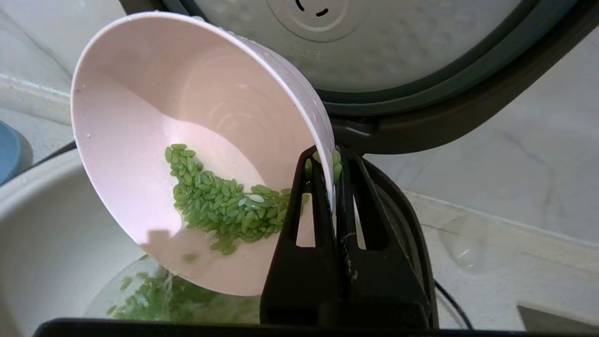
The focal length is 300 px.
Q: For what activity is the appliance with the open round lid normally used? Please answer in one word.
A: Cooking
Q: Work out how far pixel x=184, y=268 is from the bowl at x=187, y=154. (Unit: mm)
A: 68
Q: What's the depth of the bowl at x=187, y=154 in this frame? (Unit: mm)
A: 184
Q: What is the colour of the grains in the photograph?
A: The grains are predominantly green.
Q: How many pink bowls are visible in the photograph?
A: One pink bowl
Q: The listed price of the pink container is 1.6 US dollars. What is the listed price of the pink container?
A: 1.6 US dollars
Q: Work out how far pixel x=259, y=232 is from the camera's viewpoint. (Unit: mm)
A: 178
